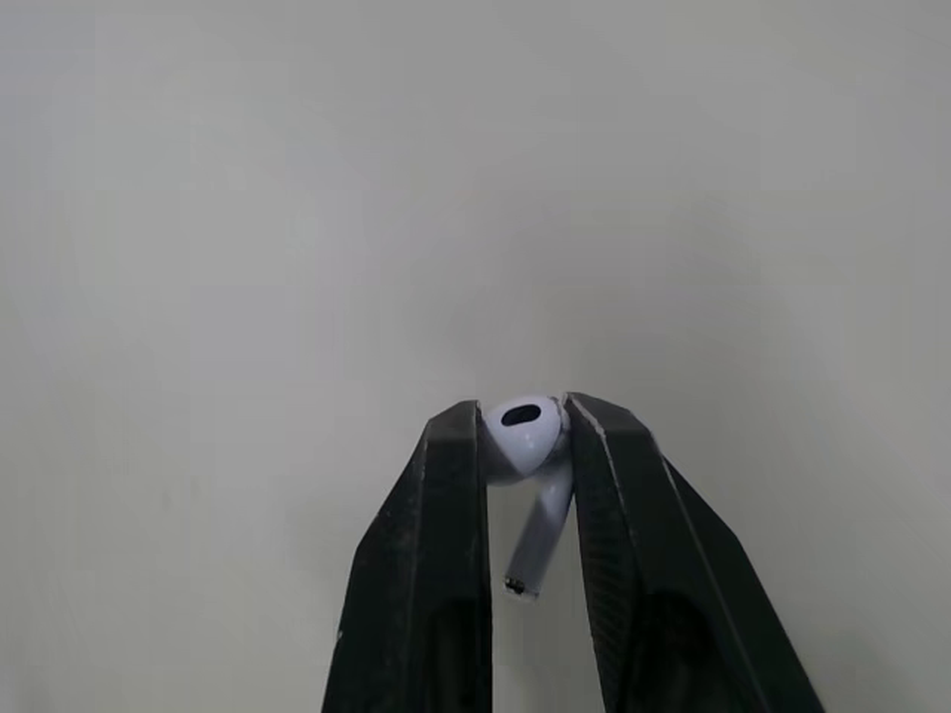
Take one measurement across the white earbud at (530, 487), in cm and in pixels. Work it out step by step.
Real span: about 3.0 cm
Edges: (523, 398), (539, 589)
Apparent span = sqrt((539 - 523)^2 + (589 - 398)^2) = 192 px
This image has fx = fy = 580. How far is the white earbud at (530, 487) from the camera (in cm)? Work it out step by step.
Depth = focal length * real span / apparent span = 580 * 3.0 / 192 = 9.1 cm
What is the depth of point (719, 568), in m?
0.062
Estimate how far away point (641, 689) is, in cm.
6.5
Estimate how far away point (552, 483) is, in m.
0.090
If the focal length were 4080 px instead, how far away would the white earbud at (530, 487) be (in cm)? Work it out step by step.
Depth = focal length * real span / apparent span = 4080 * 3.0 / 192 = 63.8 cm
